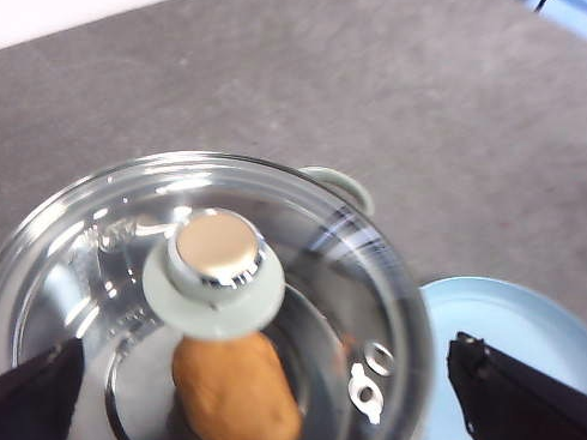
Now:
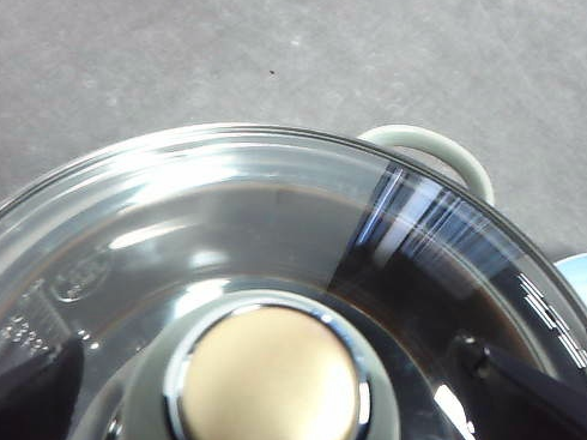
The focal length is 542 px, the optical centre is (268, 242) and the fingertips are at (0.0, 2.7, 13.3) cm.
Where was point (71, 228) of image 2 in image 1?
[116, 200]
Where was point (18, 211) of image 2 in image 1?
[88, 186]
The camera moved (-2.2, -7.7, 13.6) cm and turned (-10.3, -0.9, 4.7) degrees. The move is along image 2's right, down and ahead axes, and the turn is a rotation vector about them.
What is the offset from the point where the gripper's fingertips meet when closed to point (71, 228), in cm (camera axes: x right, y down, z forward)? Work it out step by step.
Match in image 1: (116, 200)
Lens distortion: small
Corrected for the turn = (116, 200) rotated by (10.3, 0.9, -4.7) degrees = (114, 113)
Parallax in y = 113 - 228 = -115 px
Pixels from centre = 113 - 242 = -129 px
Depth = (focal length * move down - pixels from centre * move ahead) / parallax = (542 * (-7.7) - (-129) * 13.6) / (-115) = (-4173.4 - (-1754.4)) / (-115) = -2419 / (-115) = 21.0 cm
Right of the camera = (x - centre x) * depth / focal length = (71 - 268) * 21.0 / 542 = -7.6 cm
Down from the camera = (y - centre y) * depth / focal length = (228 - 242) * 21.0 / 542 = -0.5 cm
From the fingertips = (right, down, depth) - fingertips = (-7.6, -0.5, 21.0) - (0.0, 2.7, 13.3) = (-7.6, -3.2, 7.7) cm
Would the fingertips close on that exact spot? no
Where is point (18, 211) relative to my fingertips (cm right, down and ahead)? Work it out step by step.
Match in image 1: (88, 186)
Lens distortion: small
Corrected for the turn = (88, 186) rotated by (10.3, 0.9, -4.7) degrees = (83, 101)
Parallax in y = 101 - 211 = -110 px
Pixels from centre = 101 - 242 = -141 px
Depth = (focal length * move down - pixels from centre * move ahead) / parallax = (542 * (-7.7) - (-141) * 13.6) / (-110) = (-4173.4 - (-1917.6)) / (-110) = -2255.8 / (-110) = 20.5 cm
Right of the camera = (x - centre x) * depth / focal length = (18 - 268) * 20.5 / 542 = -9.5 cm
Down from the camera = (y - centre y) * depth / focal length = (211 - 242) * 20.5 / 542 = -1.2 cm
From the fingertips = (right, down, depth) - fingertips = (-9.5, -1.2, 20.5) - (0.0, 2.7, 13.3) = (-9.5, -3.9, 7.2) cm
Would the fingertips close on that exact spot? no
